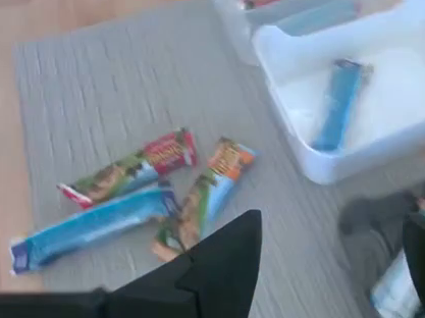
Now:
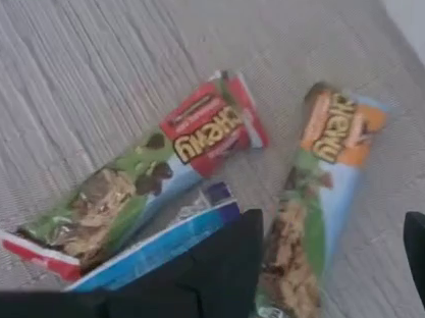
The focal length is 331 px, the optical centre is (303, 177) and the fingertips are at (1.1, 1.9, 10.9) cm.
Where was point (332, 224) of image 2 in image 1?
[213, 203]
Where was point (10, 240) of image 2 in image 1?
[66, 188]
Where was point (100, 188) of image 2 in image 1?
[110, 171]
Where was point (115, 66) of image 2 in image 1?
[135, 122]
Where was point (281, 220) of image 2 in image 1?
[188, 198]
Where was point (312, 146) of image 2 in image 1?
[213, 166]
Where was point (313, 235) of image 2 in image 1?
[200, 207]
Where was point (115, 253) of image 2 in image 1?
[109, 201]
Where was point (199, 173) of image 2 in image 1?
[157, 172]
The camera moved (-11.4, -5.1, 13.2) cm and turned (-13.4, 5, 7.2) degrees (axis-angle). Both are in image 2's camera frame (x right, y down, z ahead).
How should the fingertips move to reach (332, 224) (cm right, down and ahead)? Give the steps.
Same point in image 1: (213, 203)
Lens distortion: small
Corrected for the turn = (213, 203) rotated by (13.4, -5, -7.2) degrees = (180, 138)
Parallax in x = 180 - 332 = -152 px
Pixels from centre = 180 - 303 = -123 px
Depth = (focal length × move right - pixels from centre × move ahead) / parallax = (331 × (-11.4) - (-123) × 13.2) / (-152) = (-3773.4 - (-1623.6)) / (-152) = -2149.8 / (-152) = 14.1 cm
Right of the camera = (x - centre x) × depth / focal length = (332 - 303) × 14.1 / 331 = 1.2 cm
Down from the camera = (y - centre y) × depth / focal length = (224 - 177) × 14.1 / 331 = 2.0 cm
Offset = (right, down, depth) - fingertips = (1.2, 2.0, 14.1) - (1.1, 1.9, 10.9) = (0.1, 0.1, 3.2) cm
Between the fingers? no
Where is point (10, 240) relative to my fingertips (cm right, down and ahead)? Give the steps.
Same point in image 1: (66, 188)
Lens distortion: small
Corrected for the turn = (66, 188) rotated by (13.4, -5, -7.2) degrees = (15, 142)
Parallax in y = 142 - 240 = -98 px
Pixels from centre = 142 - 177 = -35 px
Depth = (focal length × move down - pixels from centre × move ahead) / parallax = (331 × (-5.1) - (-35) × 13.2) / (-98) = (-1688.1 - (-462)) / (-98) = -1226.1 / (-98) = 12.5 cm
Right of the camera = (x - centre x) × depth / focal length = (10 - 303) × 12.5 / 331 = -11.1 cm
Down from the camera = (y - centre y) × depth / focal length = (240 - 177) × 12.5 / 331 = 2.4 cm
Offset = (right, down, depth) - fingertips = (-11.1, 2.4, 12.5) - (1.1, 1.9, 10.9) = (-12.2, 0.5, 1.6) cm
Between the fingers? no
